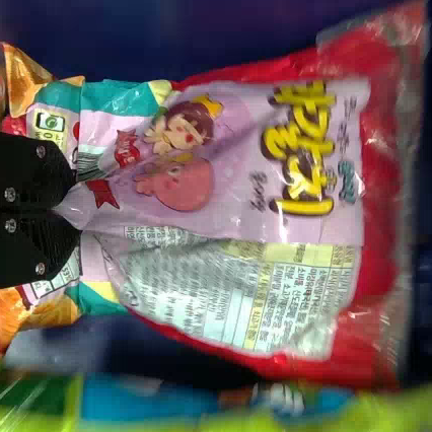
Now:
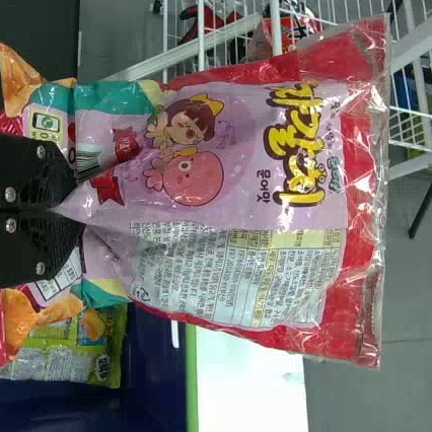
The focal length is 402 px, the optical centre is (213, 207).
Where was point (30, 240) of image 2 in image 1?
on the gripper
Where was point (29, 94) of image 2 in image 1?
moved
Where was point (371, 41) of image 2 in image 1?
moved
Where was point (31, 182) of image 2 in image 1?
on the gripper
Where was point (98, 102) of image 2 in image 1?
moved
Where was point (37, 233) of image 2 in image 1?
on the gripper
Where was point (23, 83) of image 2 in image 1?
moved
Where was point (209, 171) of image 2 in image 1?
moved
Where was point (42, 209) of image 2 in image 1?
on the gripper
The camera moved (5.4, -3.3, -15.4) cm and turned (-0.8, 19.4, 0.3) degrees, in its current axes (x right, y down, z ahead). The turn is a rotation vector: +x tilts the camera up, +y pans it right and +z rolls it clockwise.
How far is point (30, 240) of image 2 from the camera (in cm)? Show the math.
In image 1: it moves with the camera, so can't triangulate
Depth by eye ≈ 14.5 cm
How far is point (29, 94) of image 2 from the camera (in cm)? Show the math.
In image 1: it moved, so can't triangulate
Depth by eye ≈ 18.7 cm
